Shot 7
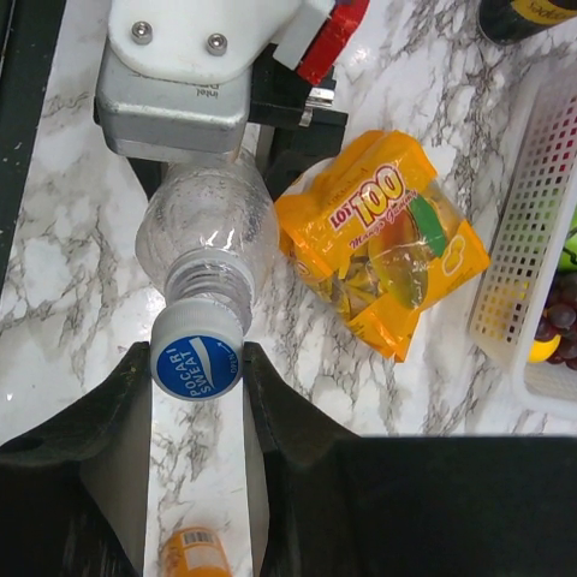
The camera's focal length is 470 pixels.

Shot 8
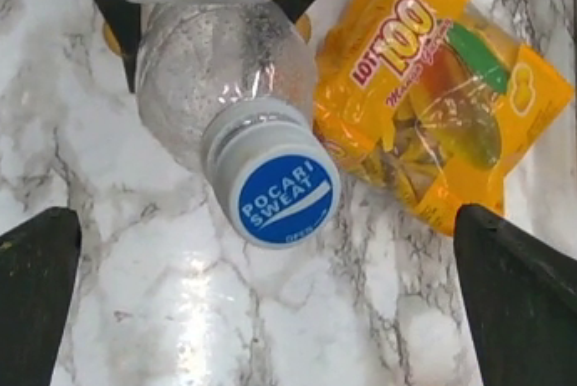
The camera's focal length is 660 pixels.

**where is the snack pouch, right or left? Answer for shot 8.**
Right

